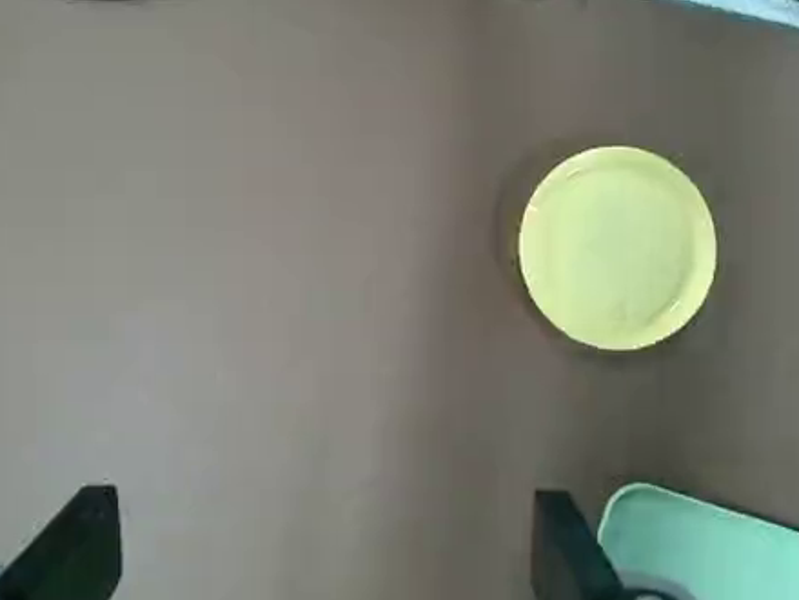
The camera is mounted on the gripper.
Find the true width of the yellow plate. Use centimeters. ~19 centimeters
